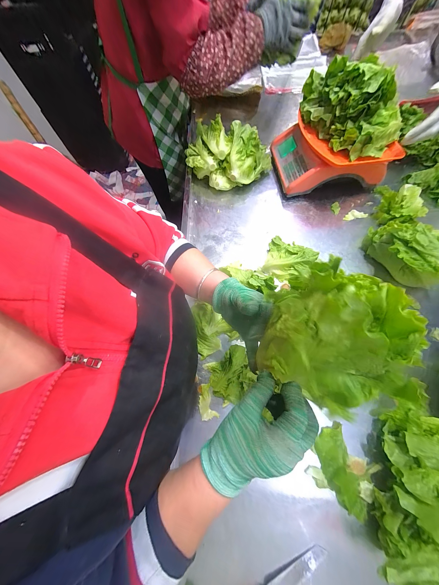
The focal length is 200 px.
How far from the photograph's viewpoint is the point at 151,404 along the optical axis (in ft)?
0.70

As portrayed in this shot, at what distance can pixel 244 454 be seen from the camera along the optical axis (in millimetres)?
183

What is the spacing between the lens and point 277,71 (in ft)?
3.06

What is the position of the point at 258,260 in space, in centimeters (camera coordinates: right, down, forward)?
(11.0, -9.1, 55.3)

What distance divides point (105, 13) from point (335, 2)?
6.098ft

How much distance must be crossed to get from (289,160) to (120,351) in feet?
2.40

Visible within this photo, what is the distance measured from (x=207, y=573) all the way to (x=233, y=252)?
2.055 ft

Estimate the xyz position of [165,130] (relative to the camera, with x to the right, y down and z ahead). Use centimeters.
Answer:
(-20.1, -60.7, 73.7)

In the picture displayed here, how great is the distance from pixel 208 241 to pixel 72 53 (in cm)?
180.7

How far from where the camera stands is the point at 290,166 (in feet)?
2.08

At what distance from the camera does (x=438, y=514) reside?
0.27 meters

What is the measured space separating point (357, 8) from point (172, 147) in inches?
73.27

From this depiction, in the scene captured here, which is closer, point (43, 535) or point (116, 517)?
point (43, 535)

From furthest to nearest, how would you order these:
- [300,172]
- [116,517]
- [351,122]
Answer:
1. [300,172]
2. [351,122]
3. [116,517]

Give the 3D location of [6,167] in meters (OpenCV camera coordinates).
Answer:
(-0.170, -0.100, 0.157)

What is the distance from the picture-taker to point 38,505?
137 millimetres

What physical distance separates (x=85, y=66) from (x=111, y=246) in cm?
201.4

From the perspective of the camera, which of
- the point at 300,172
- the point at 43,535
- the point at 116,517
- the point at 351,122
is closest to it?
the point at 43,535

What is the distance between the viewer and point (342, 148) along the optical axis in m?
0.52

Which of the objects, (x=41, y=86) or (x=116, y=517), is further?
(x=41, y=86)

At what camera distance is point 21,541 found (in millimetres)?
125

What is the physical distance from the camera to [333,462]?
0.36m
